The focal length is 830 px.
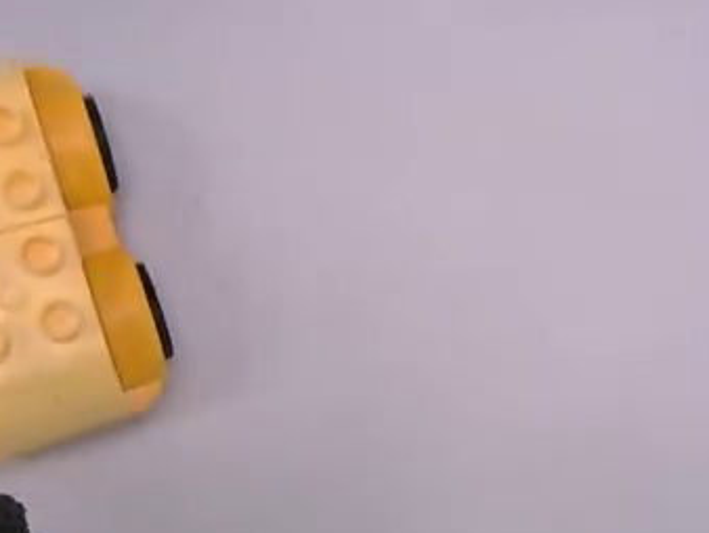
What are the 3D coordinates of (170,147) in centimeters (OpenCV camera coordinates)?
(-5.3, -3.5, 24.4)

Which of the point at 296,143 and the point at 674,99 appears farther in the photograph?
the point at 674,99

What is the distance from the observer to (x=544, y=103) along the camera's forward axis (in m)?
0.276

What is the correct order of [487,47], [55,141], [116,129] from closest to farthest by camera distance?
[55,141]
[116,129]
[487,47]

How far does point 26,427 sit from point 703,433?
0.202 meters

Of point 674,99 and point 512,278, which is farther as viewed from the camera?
point 674,99

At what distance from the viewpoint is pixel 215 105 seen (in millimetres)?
250

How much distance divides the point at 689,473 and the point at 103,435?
17.8 centimetres

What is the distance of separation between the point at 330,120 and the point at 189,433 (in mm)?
102

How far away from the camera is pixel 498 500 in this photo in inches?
9.59

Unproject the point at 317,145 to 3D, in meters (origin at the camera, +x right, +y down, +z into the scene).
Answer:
(-0.011, -0.037, 0.254)

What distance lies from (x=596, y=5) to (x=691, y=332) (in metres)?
0.122

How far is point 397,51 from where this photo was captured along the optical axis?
267mm

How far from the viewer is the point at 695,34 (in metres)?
0.298

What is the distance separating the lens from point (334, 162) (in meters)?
0.254

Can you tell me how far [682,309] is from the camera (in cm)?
27.1

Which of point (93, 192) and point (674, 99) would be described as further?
point (674, 99)

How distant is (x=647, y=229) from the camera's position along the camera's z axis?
27.5cm

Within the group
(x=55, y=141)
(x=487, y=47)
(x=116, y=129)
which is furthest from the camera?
(x=487, y=47)

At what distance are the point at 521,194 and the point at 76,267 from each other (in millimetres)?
140

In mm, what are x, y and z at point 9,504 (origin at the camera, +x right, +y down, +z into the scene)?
(-39, 27, 96)

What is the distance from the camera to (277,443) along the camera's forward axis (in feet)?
0.765

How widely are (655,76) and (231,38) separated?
15.1 cm
